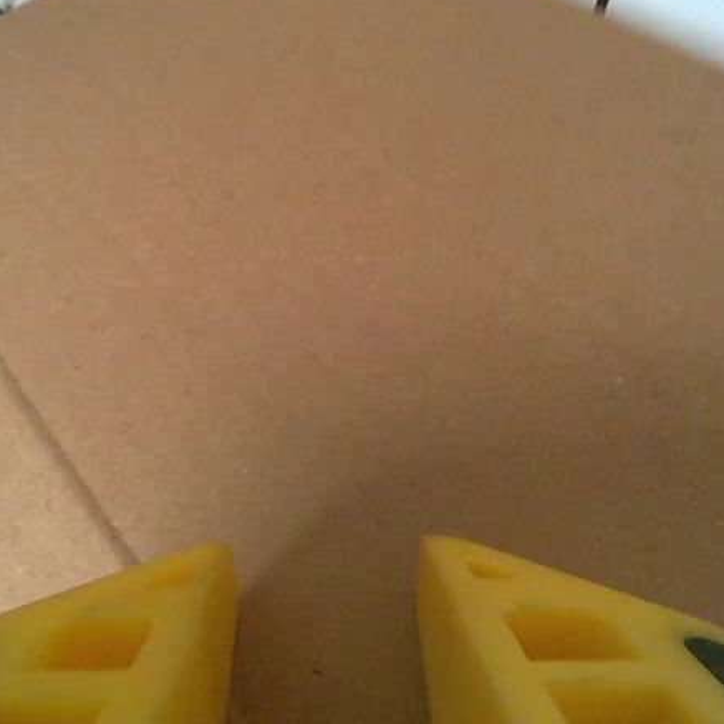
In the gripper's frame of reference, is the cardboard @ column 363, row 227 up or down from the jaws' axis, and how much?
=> up 0.032 m
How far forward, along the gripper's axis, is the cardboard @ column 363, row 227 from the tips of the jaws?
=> approximately 0.061 m
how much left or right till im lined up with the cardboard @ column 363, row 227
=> right 0.008 m
